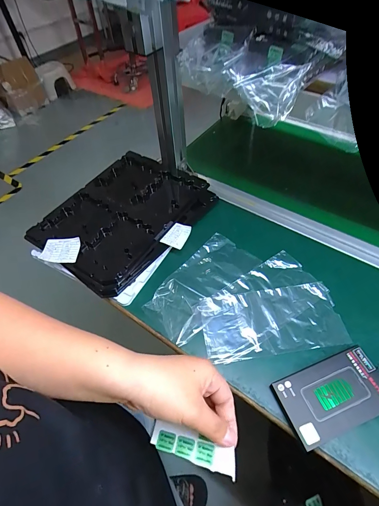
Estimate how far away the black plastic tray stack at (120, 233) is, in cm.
54.8
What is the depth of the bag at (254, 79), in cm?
37.8
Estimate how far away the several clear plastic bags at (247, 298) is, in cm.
43.9
